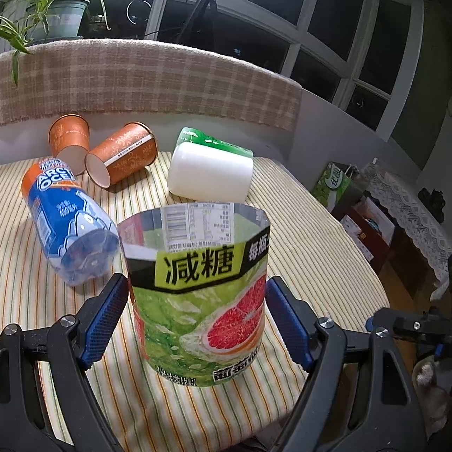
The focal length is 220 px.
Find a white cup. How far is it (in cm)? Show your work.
Location: (212, 173)
Opposite edges: (171, 159), (251, 177)
Span in pixels = √((251 − 171)² + (177 − 159)²) = 82 px
Physical span ≈ 9.8 cm
Distance from the camera = focal length × physical span / span in pixels = 220 × 9.8 / 82 = 26.3 cm
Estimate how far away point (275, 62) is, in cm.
108.1
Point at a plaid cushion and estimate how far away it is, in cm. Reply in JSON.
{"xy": [124, 81], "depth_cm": 29.6}
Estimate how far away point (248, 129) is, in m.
0.464
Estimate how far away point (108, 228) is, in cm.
15.8
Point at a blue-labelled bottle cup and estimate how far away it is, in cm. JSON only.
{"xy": [68, 224], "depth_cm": 13.7}
